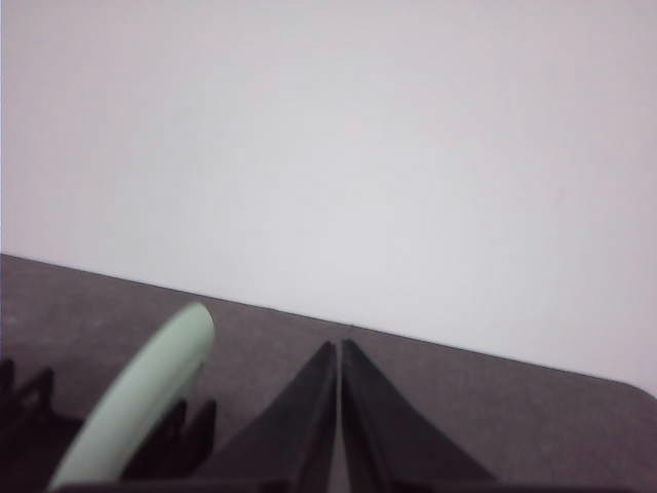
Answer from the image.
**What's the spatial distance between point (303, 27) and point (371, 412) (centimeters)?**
66.7 cm

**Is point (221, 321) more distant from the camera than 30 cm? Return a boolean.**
true

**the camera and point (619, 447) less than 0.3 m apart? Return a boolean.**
false

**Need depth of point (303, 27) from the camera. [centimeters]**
65.8 cm

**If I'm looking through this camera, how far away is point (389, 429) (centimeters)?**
8.0 cm

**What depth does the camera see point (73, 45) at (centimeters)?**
71.7 cm

